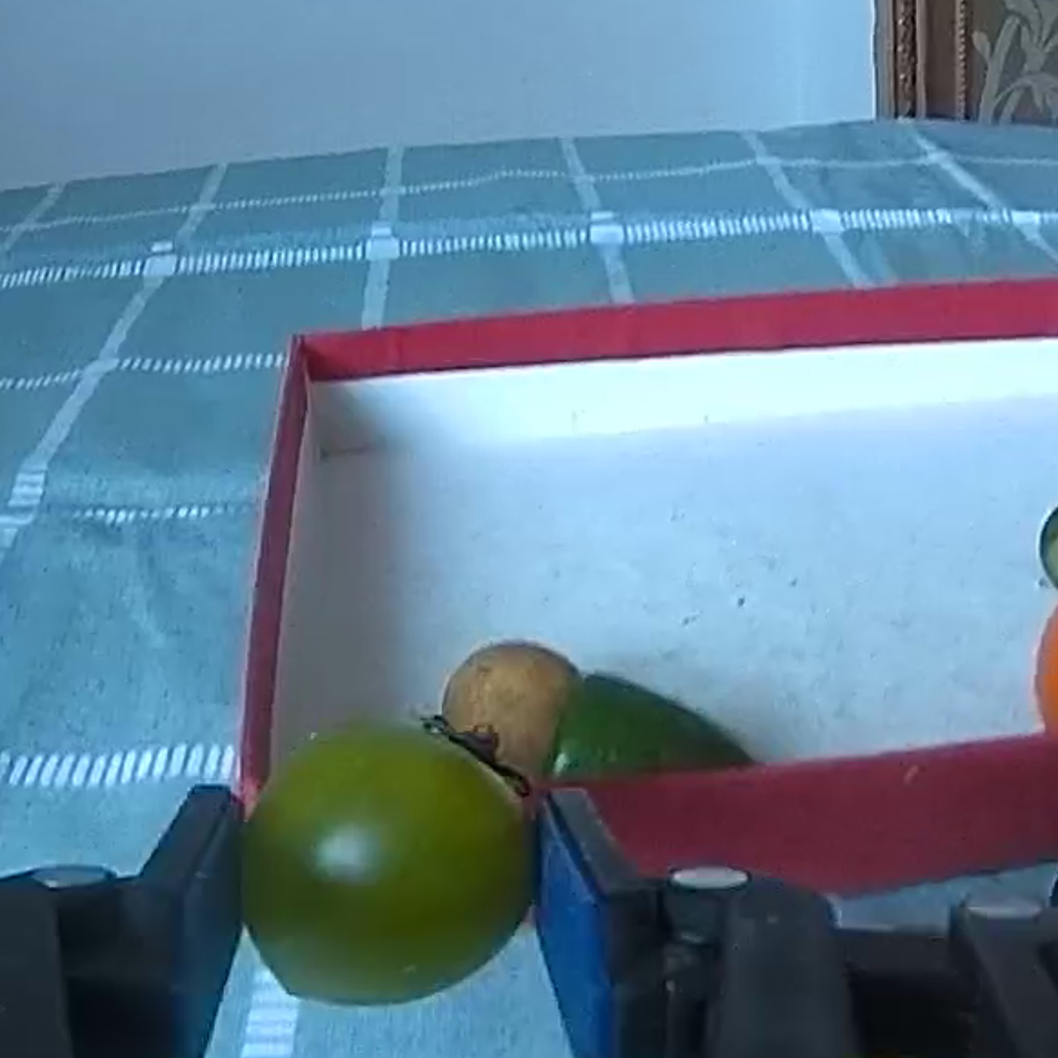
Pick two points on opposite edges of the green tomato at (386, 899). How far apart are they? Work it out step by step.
Actual size ≈ 3.0 cm
Opposite edges: (386, 724), (386, 1002)
Size in the image = 1002 - 724 = 278 px
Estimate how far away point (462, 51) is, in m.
0.873
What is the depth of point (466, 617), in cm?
29.2
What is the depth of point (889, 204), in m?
0.552
